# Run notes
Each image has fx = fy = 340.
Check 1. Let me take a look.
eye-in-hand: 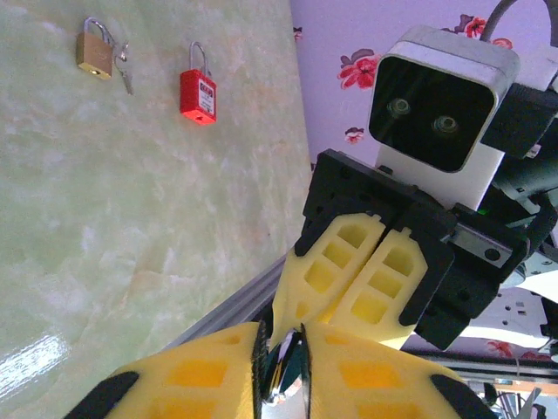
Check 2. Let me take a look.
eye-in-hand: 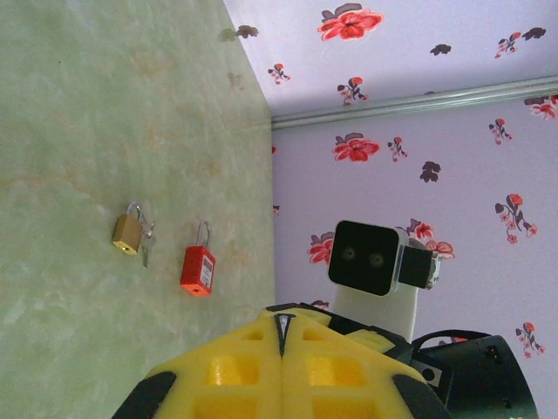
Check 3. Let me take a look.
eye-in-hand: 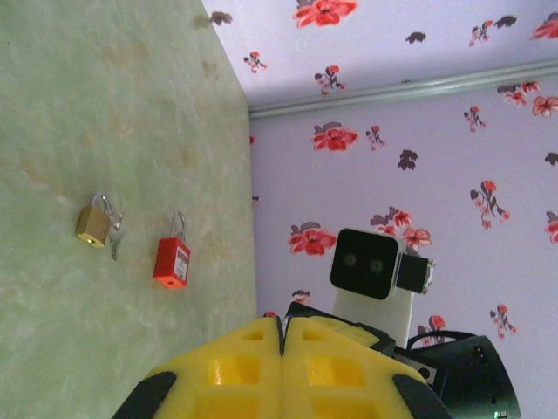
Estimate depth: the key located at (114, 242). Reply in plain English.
The key located at (114, 242) sits about 296 mm away.

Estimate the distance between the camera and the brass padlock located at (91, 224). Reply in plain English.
Depth: 258 mm.

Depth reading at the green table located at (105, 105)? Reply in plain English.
About 304 mm.

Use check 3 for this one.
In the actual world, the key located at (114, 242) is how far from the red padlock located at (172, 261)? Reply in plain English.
Just about 75 mm.

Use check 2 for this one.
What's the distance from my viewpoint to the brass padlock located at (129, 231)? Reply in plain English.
272 mm from the camera.

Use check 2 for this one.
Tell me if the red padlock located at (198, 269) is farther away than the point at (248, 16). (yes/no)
No

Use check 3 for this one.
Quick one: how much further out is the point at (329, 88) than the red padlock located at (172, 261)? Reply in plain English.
517 mm more distance.

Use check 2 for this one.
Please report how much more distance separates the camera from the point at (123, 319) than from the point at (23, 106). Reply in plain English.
By about 70 mm.

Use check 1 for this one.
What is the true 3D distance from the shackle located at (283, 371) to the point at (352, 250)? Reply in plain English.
About 52 mm.

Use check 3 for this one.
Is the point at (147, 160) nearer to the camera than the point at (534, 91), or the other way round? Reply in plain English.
It looks like the point at (147, 160) is nearer.

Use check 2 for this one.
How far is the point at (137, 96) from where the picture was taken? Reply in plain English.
317 mm.

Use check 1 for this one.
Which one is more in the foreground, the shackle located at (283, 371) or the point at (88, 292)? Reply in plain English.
Pretty sure it's the shackle located at (283, 371).

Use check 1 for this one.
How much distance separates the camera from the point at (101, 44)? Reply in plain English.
The depth is 256 mm.

